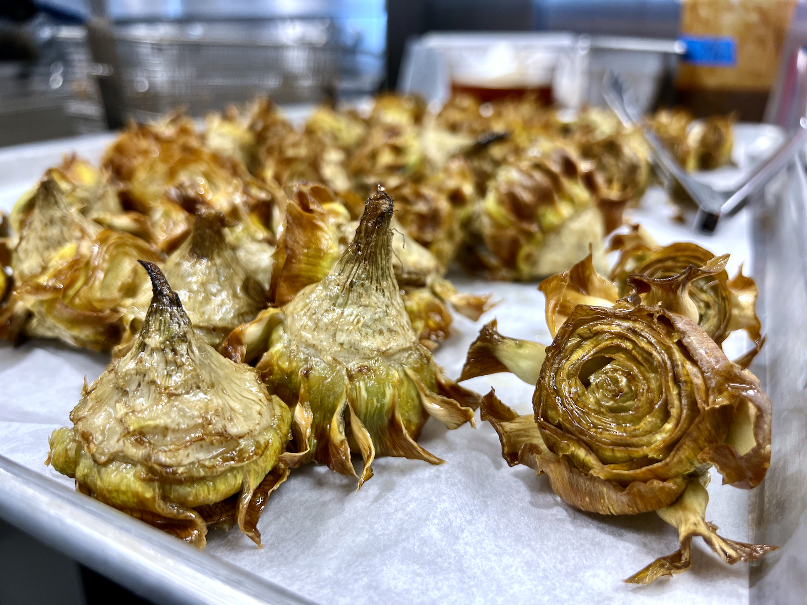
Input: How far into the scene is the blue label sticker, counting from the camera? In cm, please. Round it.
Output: about 86cm
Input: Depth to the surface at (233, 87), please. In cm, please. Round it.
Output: about 84cm
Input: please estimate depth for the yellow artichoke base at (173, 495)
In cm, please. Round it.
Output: about 26cm
